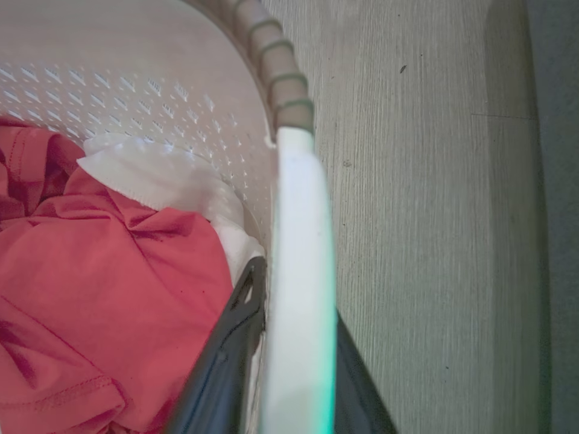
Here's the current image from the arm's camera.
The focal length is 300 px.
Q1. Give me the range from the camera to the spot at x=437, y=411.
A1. Depth: 19.7 cm.

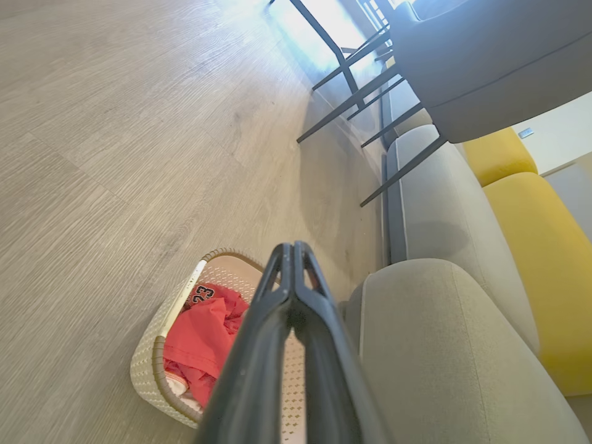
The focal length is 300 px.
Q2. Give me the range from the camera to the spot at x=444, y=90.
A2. Depth: 91.2 cm.

